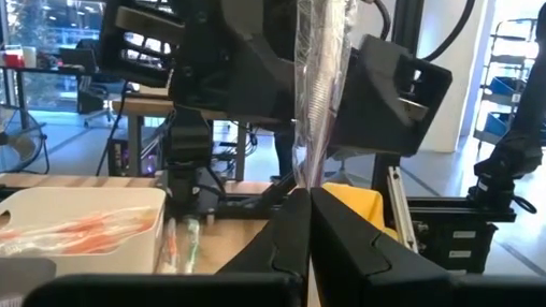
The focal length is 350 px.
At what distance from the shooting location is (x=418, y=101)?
0.209 meters

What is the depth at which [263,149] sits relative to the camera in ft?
10.717

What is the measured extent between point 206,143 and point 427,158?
3.885 m

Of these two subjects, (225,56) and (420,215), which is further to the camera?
(420,215)

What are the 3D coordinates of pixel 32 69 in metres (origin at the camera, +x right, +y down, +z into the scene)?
(-2.550, -0.898, 3.699)

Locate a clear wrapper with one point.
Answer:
(320, 64)

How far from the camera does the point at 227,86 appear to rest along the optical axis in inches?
5.81

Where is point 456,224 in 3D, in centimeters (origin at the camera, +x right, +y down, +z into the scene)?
(35.0, 13.6, 65.7)

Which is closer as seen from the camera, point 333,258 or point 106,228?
point 333,258

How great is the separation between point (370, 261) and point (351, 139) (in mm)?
106

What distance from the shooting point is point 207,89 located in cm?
15.6

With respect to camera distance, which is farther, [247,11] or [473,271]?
[473,271]

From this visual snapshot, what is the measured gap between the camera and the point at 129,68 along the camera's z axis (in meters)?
0.174

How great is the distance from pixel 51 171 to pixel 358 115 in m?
3.239

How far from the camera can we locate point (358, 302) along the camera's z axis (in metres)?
0.063

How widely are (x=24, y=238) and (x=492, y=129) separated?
466.4cm

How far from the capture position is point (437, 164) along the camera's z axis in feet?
12.358

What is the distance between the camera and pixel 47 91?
388.0 cm
